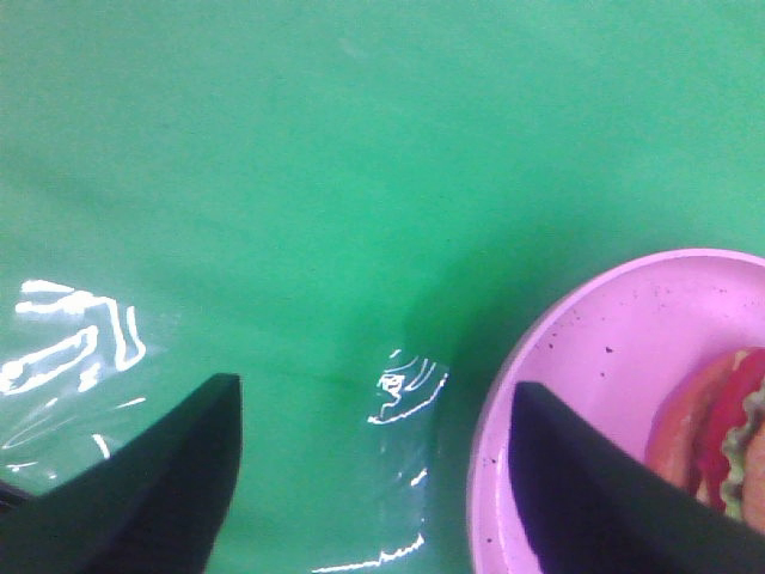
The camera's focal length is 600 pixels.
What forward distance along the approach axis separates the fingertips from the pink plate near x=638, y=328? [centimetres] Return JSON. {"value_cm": 14.3}
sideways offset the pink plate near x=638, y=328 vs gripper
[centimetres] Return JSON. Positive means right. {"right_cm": 12.0}
